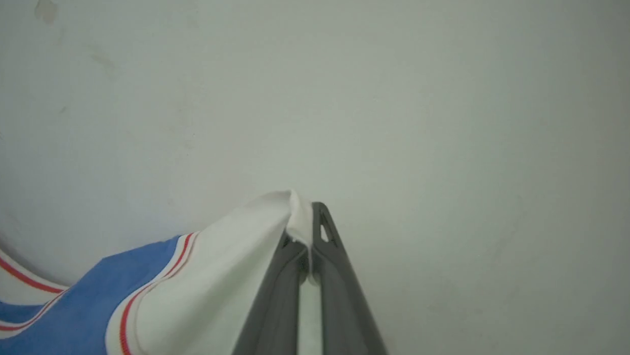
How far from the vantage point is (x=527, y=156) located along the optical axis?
15.8 centimetres

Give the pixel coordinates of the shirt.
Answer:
(79, 309)

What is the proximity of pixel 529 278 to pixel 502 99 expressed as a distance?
114 millimetres

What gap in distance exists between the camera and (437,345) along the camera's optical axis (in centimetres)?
16.6

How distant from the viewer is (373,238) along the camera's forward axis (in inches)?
5.99

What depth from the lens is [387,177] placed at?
16.8cm

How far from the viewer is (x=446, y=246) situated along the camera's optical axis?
0.150m

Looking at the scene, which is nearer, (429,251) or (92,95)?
(429,251)

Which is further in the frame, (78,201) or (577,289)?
(78,201)

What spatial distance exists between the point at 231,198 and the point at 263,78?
0.086 meters

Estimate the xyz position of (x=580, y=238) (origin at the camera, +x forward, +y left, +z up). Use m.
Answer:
(0.145, -0.164, -0.037)

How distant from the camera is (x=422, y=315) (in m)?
0.161

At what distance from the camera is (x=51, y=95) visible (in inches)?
7.35

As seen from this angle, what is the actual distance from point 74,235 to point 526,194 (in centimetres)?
32.1

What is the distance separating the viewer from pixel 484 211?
155mm

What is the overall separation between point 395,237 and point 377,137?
67 mm

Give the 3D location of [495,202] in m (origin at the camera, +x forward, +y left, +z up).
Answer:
(0.157, -0.115, -0.016)
